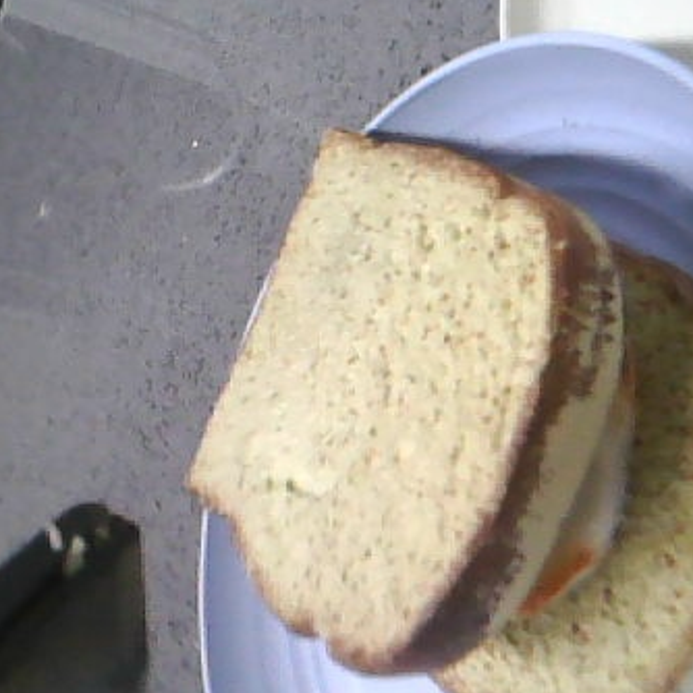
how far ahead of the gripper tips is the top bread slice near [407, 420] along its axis Approximately 8.7 cm.
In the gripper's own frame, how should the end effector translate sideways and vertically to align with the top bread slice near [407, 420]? 0.3 cm left, then 2.7 cm down.
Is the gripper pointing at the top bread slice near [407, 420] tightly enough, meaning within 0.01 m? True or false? False.
